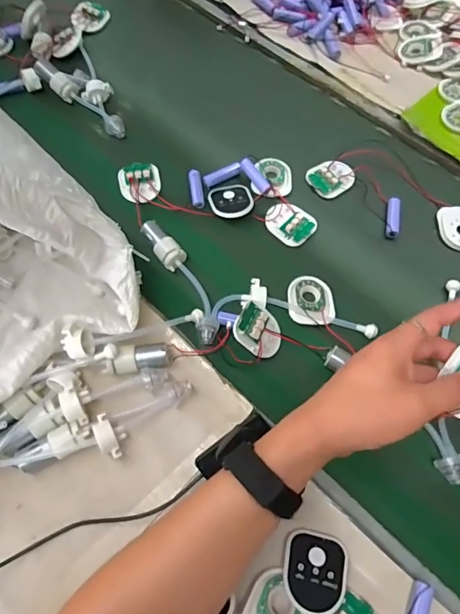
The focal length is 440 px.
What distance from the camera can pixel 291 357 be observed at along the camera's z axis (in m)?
0.447

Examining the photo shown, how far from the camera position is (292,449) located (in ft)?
1.005

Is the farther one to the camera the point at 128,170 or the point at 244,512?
the point at 128,170

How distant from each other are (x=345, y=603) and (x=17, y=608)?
0.862ft

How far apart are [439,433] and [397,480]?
5.9 centimetres

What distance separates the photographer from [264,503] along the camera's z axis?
0.296 m

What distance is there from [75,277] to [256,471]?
302mm

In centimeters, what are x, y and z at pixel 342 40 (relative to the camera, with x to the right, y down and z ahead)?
(16.9, -40.3, 66.4)

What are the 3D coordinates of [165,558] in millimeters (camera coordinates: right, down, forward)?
(-43, 168, 293)

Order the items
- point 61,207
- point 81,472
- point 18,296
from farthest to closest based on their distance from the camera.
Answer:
1. point 18,296
2. point 81,472
3. point 61,207

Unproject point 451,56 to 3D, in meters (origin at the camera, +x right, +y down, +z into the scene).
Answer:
(0.320, -0.362, 0.640)

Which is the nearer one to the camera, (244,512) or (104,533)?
(244,512)

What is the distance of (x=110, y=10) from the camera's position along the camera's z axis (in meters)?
0.714

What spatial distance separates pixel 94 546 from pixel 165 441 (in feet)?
0.334

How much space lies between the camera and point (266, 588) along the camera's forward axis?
351 mm

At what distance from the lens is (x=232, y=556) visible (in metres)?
0.303

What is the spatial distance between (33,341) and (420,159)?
1.706 ft

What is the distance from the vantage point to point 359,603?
1.141 feet

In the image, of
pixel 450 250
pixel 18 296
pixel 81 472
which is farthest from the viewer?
pixel 450 250

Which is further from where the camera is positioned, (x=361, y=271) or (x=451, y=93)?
(x=451, y=93)

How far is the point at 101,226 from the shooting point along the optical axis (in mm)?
384

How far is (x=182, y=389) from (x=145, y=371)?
39mm

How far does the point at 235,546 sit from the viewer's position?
302mm
